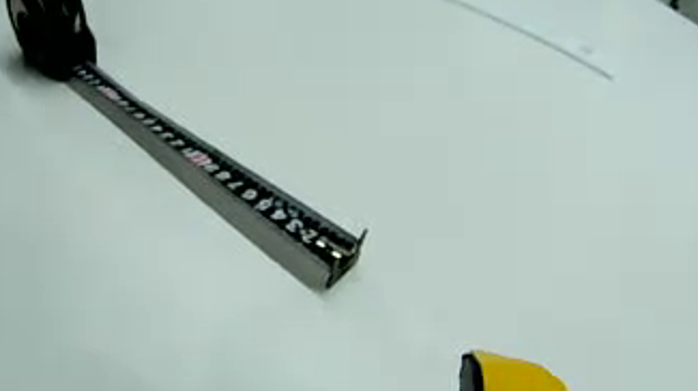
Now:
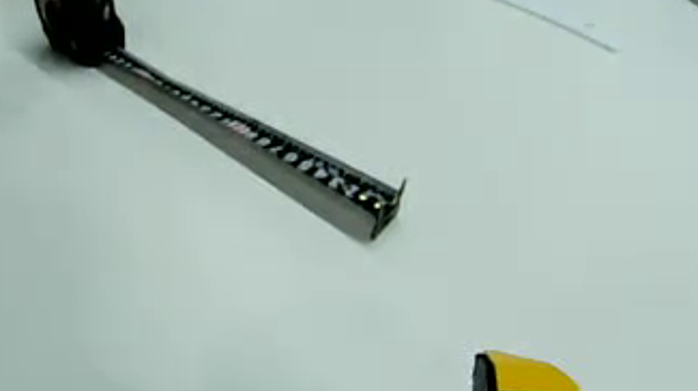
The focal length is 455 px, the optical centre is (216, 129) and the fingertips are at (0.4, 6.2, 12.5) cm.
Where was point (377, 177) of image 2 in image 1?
[338, 223]
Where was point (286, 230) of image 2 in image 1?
[238, 275]
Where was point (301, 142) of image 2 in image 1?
[262, 179]
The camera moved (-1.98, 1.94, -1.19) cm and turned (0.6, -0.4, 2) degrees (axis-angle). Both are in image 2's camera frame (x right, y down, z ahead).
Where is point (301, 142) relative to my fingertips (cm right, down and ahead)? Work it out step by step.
In image 1: (262, 179)
Lens distortion: small
With the camera's turn undone = (262, 179) rotated by (-0.6, 0.4, -2) degrees = (267, 182)
Shift in y = 182 - 142 = 40 px
Pixels from centre = 182 - 129 = 53 px
Depth = (focal length · move down - pixels from centre · move ahead) / shift = (455 · 1.94 - 53 · (-1.19)) / 40 = (882.7 - (-63.07)) / 40 = 945.77 / 40 = 23.6 cm
Right of the camera = (x - centre x) · depth / focal length = (301 - 216) · 23.6 / 455 = 4.4 cm
Down from the camera = (y - centre y) · depth / focal length = (142 - 129) · 23.6 / 455 = 0.7 cm
Offset = (right, down, depth) - fingertips = (4.4, 0.7, 23.6) - (0.4, 6.2, 12.5) = (4.0, -5.5, 11.1) cm
Between the fingers? no
